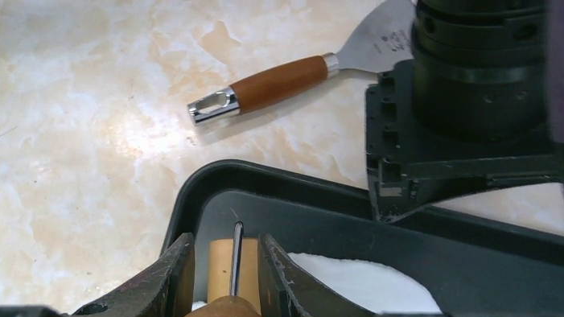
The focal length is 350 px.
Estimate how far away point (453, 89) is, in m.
0.134
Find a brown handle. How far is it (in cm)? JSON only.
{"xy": [277, 84], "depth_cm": 26.2}
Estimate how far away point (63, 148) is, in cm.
27.0
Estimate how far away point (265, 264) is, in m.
0.118
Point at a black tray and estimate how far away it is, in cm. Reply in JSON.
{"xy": [491, 265], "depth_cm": 25.2}
